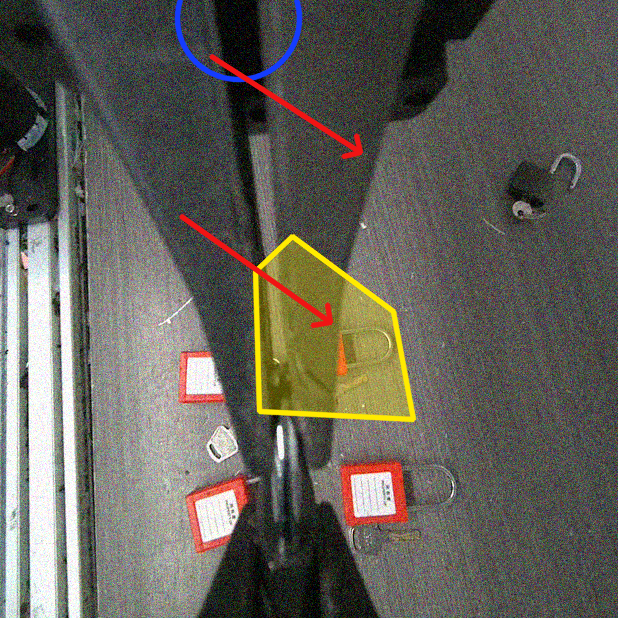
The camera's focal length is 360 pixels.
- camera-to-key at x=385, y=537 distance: 27.4 centimetres
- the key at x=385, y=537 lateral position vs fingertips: 7.8 centimetres to the right
